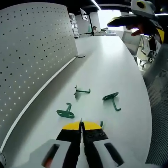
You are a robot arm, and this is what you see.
**i need the depth for the oval base plate seen at (66, 112)**
15.2 centimetres

**Estimate the camera's range to the white tabletop seen at (114, 63).**
32.9 centimetres

**In this picture, how far from the camera is the perforated panel seen at (20, 59)?**
15.6 centimetres

**What depth does the camera see the spot at pixel (24, 51) at?**
16.1 centimetres

**Tell me which of the spot at pixel (110, 56) and the spot at pixel (51, 40) is more distant from the lens.**
The spot at pixel (110, 56)

**Tell me how far into the scene the spot at pixel (39, 69) sits, measured from the camera.**
23.2 centimetres

**hey which is further back, the spot at pixel (111, 29) or the spot at pixel (49, 44)**
The spot at pixel (111, 29)

